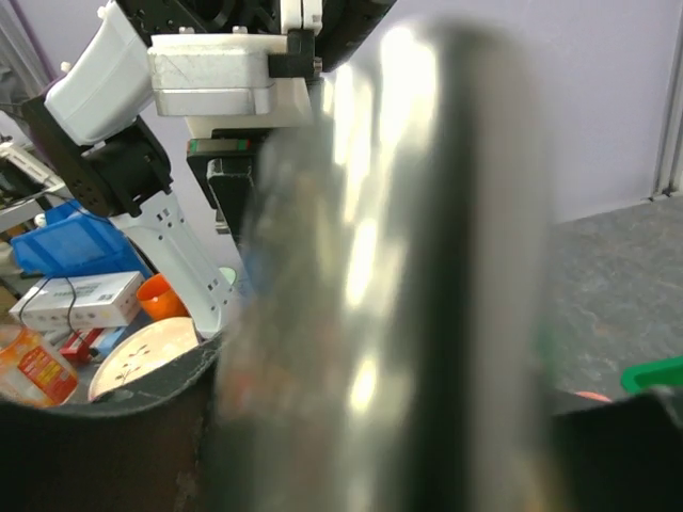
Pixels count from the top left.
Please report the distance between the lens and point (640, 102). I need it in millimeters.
707mm

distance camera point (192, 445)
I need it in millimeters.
71mm

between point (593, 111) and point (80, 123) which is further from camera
Point (593, 111)

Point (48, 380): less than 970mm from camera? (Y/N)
Y

